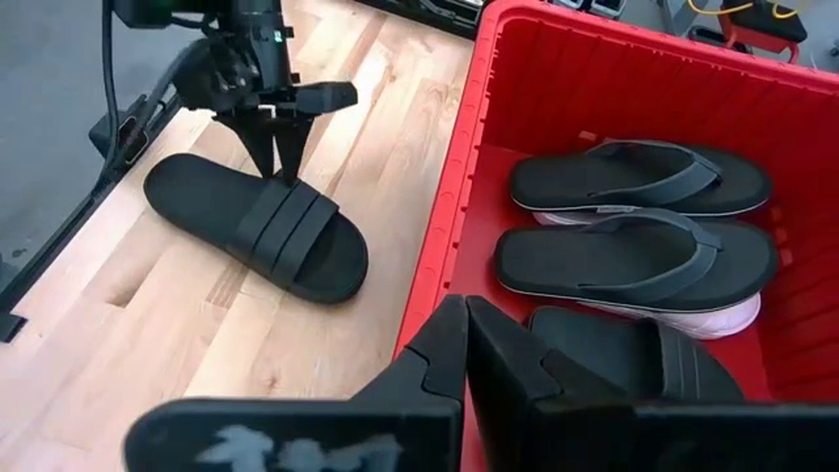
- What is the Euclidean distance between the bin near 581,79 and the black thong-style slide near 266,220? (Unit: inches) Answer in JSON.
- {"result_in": 15.1}
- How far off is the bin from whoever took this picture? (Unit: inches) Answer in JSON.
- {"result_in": 19.2}
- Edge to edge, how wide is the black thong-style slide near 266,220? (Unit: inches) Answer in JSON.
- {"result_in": 3.6}
